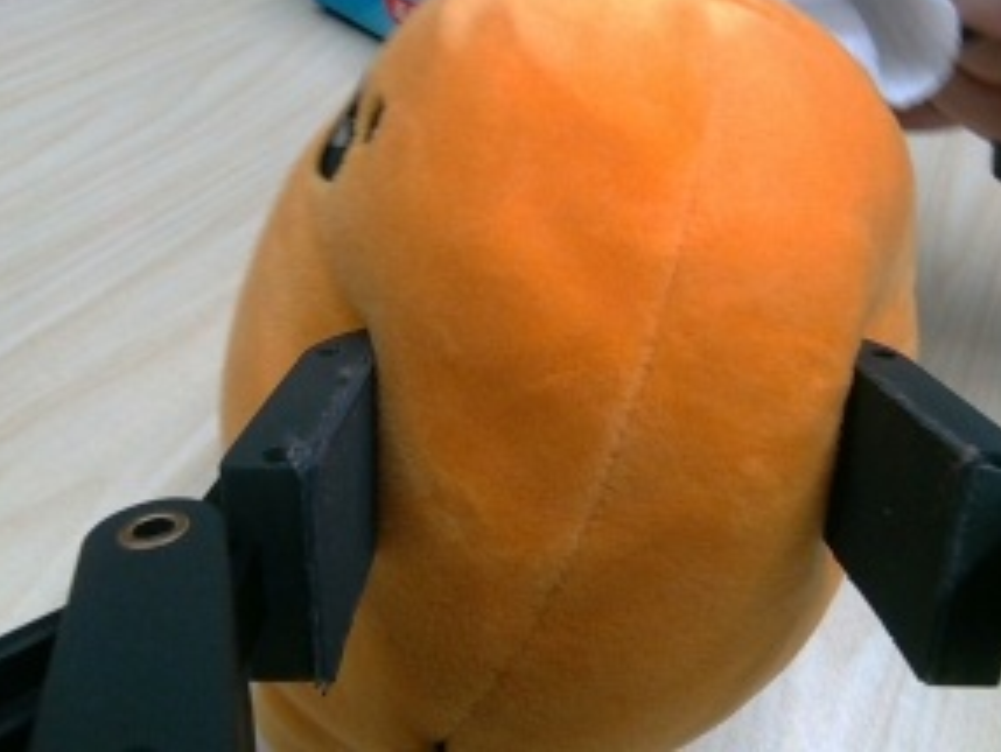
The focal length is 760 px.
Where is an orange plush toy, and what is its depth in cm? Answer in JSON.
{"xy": [596, 204], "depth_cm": 7.6}
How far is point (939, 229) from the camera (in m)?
0.29
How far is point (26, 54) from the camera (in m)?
0.32
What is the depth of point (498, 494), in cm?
7.9
